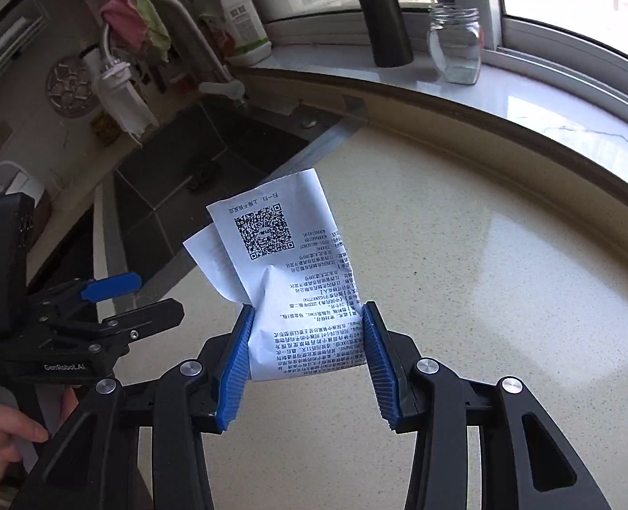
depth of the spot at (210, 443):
21.6 cm.
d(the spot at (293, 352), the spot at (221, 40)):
70.2 cm.
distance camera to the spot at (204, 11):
44.6 cm.
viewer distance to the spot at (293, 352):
10.0 cm.
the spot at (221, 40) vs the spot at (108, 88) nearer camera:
The spot at (108, 88).
